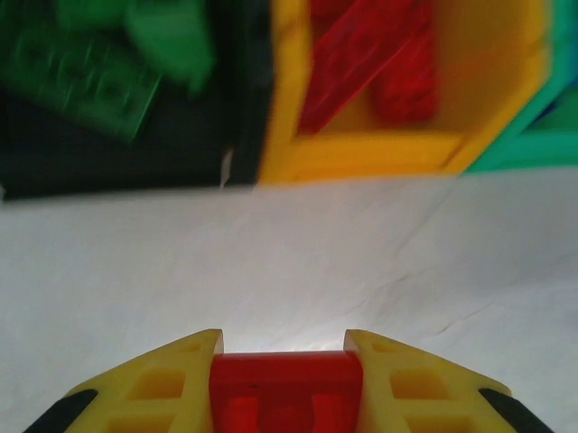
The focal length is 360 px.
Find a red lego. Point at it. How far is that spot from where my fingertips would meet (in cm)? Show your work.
Where the fingertips would meet: at (286, 351), depth ≈ 9.3 cm
Red lego: at (284, 392), depth ≈ 6.9 cm
Ahead = object depth - fingertip depth = 6.9 - 9.3 = -2.4 cm
Right of the fingertips ≈ -0.1 cm
Down from the fingertips ≈ -0.1 cm
Total distance = √(ahead² + right² + down²) = √((-2.4)² + (-0.1)² + (-0.1)²) = 2.4 cm
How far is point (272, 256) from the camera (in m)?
0.210
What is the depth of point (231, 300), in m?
0.205
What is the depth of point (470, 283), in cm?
25.5
